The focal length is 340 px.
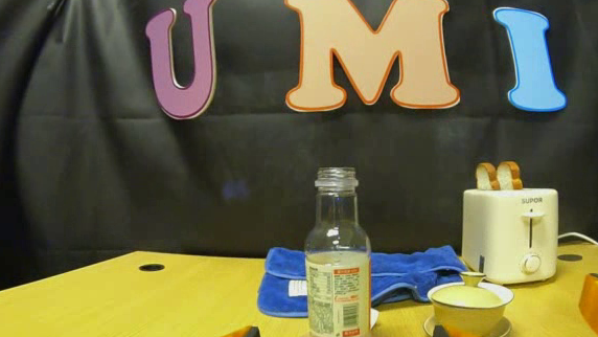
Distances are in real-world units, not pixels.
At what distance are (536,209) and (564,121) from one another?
0.362 metres

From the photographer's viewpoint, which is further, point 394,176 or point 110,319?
point 394,176

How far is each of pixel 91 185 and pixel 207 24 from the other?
51.3 centimetres

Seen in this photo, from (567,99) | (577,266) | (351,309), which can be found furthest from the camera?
(567,99)

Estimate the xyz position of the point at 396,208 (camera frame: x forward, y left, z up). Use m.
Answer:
(0.626, -0.190, -0.089)

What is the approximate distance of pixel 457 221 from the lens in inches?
23.92

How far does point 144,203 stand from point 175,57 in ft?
1.235

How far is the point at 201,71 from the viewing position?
664mm

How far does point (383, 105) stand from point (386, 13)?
23.3 cm

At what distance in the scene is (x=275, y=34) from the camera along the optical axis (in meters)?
0.642

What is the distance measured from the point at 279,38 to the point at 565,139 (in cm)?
66.6

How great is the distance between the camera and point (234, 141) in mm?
670

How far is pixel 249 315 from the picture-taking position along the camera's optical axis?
1.242 ft

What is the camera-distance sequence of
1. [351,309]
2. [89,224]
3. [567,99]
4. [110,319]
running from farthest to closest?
[89,224]
[567,99]
[110,319]
[351,309]

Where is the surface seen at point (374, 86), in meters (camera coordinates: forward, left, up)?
(0.614, -0.142, 0.182)

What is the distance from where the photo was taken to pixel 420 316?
33.8 cm

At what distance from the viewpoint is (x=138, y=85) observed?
716mm

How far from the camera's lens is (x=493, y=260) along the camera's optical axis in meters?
0.407

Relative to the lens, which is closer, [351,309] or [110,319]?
[351,309]

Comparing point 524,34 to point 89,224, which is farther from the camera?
point 89,224

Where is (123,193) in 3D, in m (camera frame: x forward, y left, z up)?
(0.718, 0.420, -0.059)

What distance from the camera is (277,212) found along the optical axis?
669 millimetres

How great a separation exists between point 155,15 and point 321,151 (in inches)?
22.13
